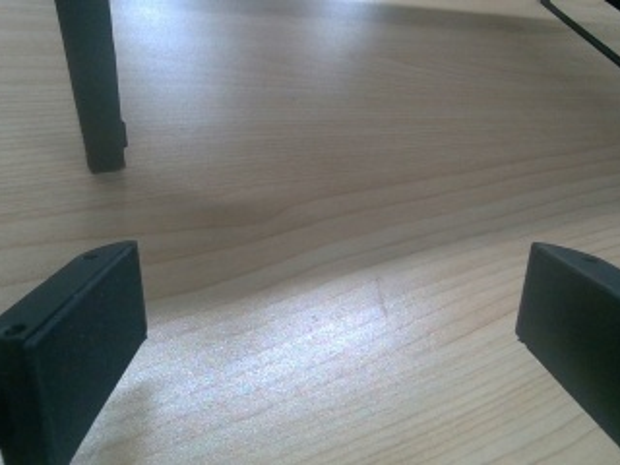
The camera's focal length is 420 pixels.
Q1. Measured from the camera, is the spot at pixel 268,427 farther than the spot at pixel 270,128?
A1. no

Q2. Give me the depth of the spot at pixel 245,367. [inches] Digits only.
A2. 4.7

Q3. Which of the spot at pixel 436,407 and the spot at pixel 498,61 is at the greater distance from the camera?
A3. spot at pixel 498,61

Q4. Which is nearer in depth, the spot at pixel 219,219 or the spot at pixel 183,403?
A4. spot at pixel 183,403

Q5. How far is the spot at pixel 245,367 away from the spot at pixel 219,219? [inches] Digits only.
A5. 2.1

